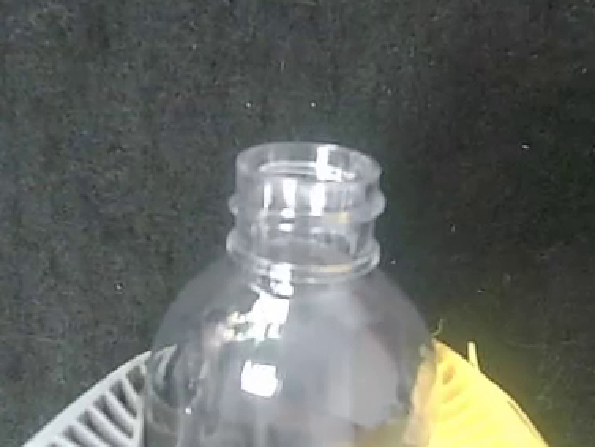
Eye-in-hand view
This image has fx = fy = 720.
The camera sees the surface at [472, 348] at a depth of 0.171 metres.
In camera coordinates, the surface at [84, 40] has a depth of 0.167 metres.
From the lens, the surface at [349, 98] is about 0.163 metres away.
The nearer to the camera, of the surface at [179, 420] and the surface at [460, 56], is the surface at [179, 420].
